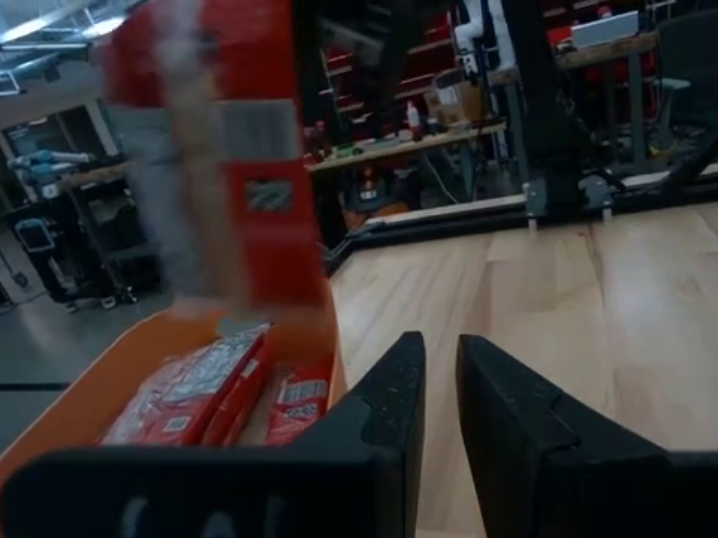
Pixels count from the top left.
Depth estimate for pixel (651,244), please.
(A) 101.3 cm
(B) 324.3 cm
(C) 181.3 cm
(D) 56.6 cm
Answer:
D
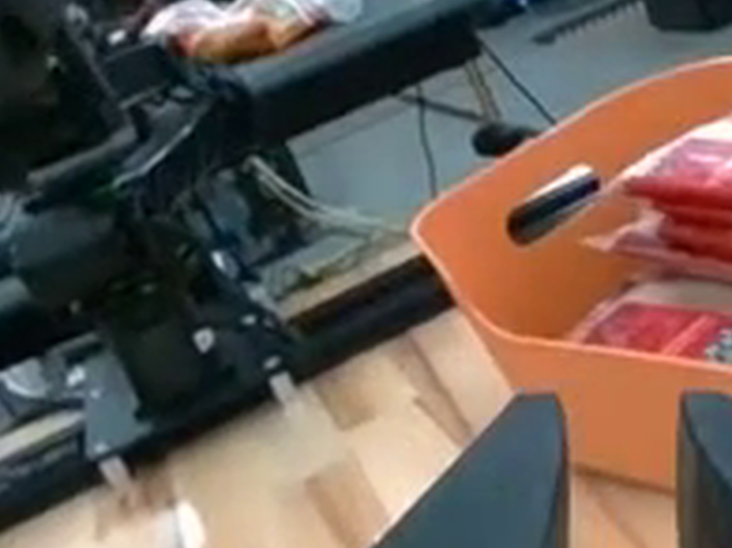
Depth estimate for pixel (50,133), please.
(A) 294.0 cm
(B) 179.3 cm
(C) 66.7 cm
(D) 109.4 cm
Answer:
C
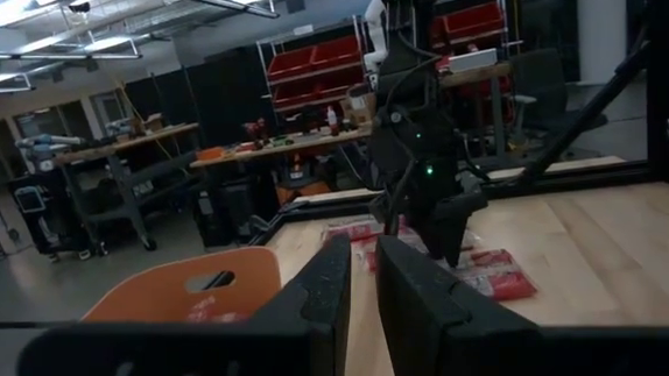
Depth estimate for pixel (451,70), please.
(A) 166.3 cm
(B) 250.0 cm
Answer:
B
